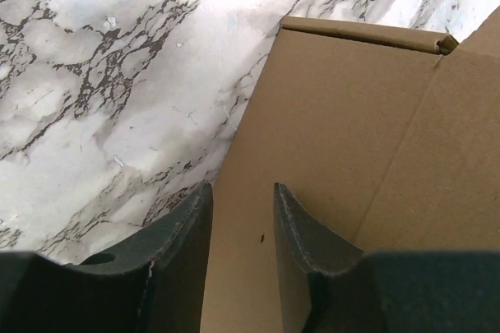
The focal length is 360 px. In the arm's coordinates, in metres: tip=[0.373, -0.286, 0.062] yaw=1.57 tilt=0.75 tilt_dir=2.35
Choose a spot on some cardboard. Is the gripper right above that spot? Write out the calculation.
Cardboard: pixel (429, 137)
Where the gripper would land: (198, 156)
Error right in the picture: about 0.034 m
Error up in the picture: about 0.034 m
Picture right, in the arm's axes = (cos(yaw), sin(yaw)) = (cos(1.57), sin(1.57)) = (0.001, 1.000)
Picture up, in the arm's axes = (-sin(yaw), cos(yaw)) = (-1.000, 0.001)
Move = error right * picture right + error up * picture up = 0.034 * (0.001, 1.000) + 0.034 * (-1.000, 0.001) = (-0.034, 0.034) m
Goal = tip + move = (0.373, -0.286) + (-0.034, 0.034) = (0.339, -0.252) m
Length of the move = sqrt((-0.034)^2 + 0.034^2) = 0.048 m
Lined up (within 0.02 m)? 0.048 >= 0.02, so no
